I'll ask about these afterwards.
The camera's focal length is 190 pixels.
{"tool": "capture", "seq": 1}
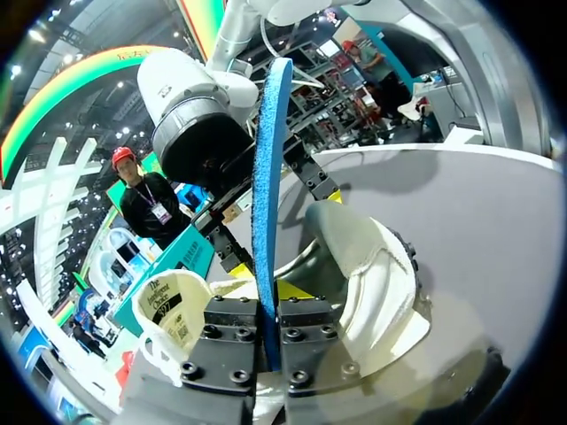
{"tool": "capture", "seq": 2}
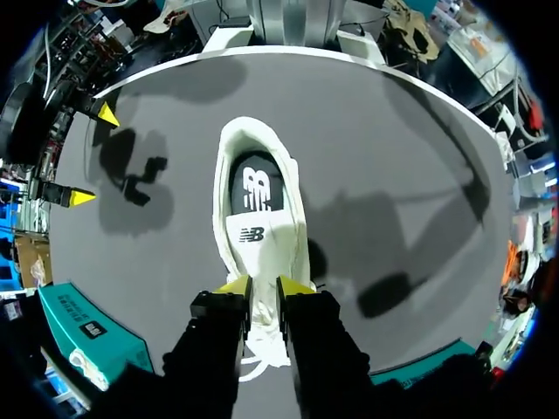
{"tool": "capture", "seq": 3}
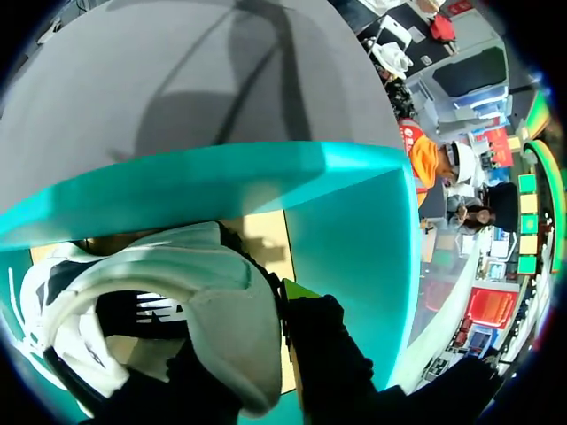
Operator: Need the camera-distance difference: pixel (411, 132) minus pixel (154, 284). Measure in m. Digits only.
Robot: 0.63
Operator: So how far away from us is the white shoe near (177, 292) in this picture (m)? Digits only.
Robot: 0.07
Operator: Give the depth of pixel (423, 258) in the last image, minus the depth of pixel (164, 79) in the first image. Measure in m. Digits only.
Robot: 1.47
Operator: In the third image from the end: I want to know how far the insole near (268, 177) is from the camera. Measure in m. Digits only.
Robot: 0.07
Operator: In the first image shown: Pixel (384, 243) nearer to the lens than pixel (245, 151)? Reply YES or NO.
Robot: YES
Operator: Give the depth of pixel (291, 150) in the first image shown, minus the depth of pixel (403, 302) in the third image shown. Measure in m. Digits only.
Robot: 0.09
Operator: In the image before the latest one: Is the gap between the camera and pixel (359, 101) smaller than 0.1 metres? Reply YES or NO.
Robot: NO
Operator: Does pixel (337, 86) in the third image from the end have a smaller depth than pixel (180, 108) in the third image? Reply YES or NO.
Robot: NO
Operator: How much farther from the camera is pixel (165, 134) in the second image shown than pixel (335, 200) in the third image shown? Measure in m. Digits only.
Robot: 0.16
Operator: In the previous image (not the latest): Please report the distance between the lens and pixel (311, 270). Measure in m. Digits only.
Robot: 0.23
